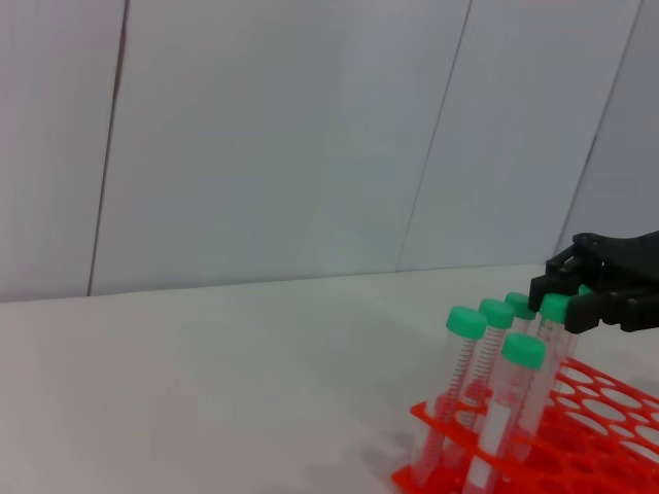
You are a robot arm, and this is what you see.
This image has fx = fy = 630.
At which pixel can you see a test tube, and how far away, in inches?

(553, 310), 14 in

